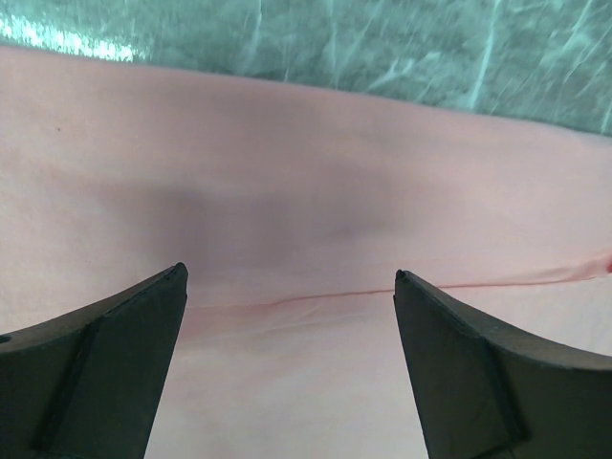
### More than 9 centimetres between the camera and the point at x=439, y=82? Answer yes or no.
Yes.

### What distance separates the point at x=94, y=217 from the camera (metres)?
0.161 metres.

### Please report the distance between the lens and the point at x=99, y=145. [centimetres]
15.2 centimetres.

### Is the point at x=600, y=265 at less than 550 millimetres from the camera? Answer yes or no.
Yes.

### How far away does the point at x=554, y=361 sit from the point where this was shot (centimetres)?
6.0 centimetres.

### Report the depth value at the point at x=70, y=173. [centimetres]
15.2 centimetres.

